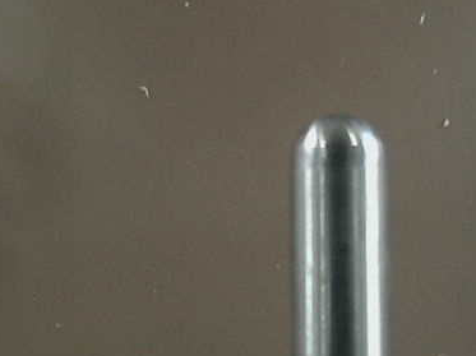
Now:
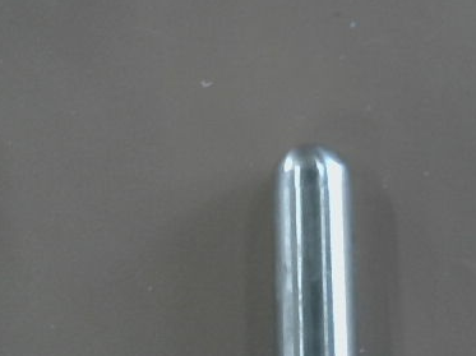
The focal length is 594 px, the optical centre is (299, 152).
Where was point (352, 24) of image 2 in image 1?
[153, 292]
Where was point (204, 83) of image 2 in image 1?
[54, 327]
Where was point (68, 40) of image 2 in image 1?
out of view
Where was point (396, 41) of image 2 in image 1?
[178, 304]
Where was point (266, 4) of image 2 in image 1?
[100, 276]
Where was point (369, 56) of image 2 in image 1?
[161, 313]
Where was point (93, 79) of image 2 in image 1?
out of view
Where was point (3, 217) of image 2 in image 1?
out of view
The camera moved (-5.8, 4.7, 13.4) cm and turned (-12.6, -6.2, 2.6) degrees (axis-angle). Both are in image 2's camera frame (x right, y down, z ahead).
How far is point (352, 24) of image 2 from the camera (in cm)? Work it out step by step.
Match in image 1: (153, 292)
Lens distortion: small
Corrected for the turn = (153, 292) rotated by (12.6, 6.2, -2.6) degrees = (226, 162)
Parallax in y = 162 - 24 = 138 px
Pixels from centre = 162 - 152 = 10 px
Depth = (focal length * move down - pixels from centre * move ahead) / parallax = (594 * 4.7 - 10 * 13.4) / 138 = (2791.8 - 134) / 138 = 2657.8 / 138 = 19.3 cm
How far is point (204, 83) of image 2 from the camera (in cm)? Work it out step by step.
Match in image 1: (54, 327)
Lens distortion: small
Corrected for the turn = (54, 327) rotated by (12.6, 6.2, -2.6) degrees = (139, 196)
Parallax in y = 196 - 83 = 113 px
Pixels from centre = 196 - 152 = 44 px
Depth = (focal length * move down - pixels from centre * move ahead) / parallax = (594 * 4.7 - 44 * 13.4) / 113 = (2791.8 - 589.6) / 113 = 2202.2 / 113 = 19.5 cm
